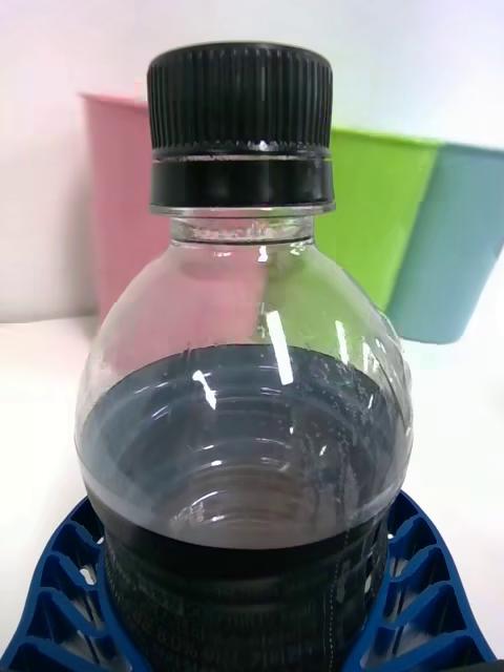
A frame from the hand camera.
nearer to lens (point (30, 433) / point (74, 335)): point (30, 433)
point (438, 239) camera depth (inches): 18
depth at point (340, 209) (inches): 15
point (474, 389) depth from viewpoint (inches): 17
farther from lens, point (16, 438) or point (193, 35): point (193, 35)
